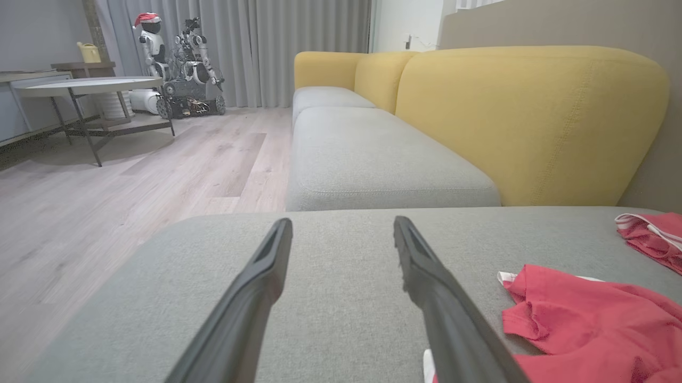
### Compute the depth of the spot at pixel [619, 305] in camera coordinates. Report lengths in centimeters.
22.7 centimeters

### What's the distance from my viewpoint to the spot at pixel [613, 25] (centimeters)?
69.4 centimeters

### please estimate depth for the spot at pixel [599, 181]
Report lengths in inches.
25.1 inches

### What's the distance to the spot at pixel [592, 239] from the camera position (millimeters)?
398 millimeters

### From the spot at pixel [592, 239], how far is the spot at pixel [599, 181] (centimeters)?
36.9 centimeters

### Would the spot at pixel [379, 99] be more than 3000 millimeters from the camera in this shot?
No

